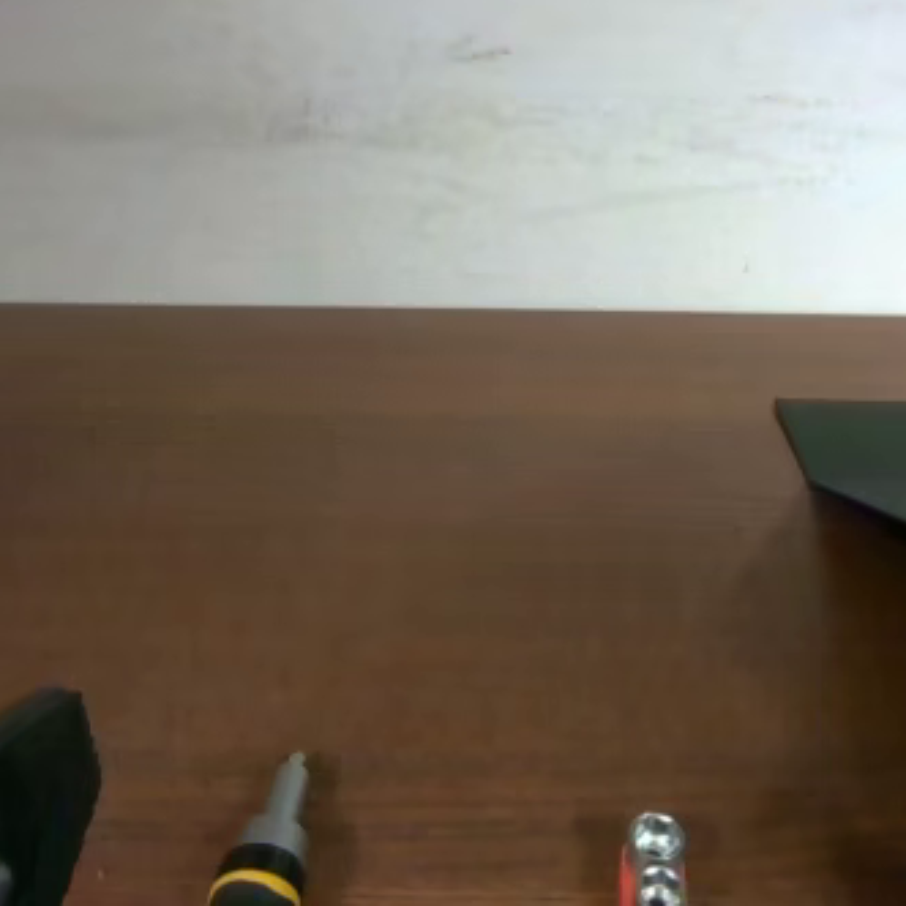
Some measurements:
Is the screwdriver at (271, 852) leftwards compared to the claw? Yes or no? yes
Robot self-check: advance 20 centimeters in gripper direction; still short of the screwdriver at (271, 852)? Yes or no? no
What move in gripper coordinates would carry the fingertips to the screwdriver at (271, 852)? left by 6.8 centimeters, down by 14.3 centimeters and forward by 9.5 centimeters
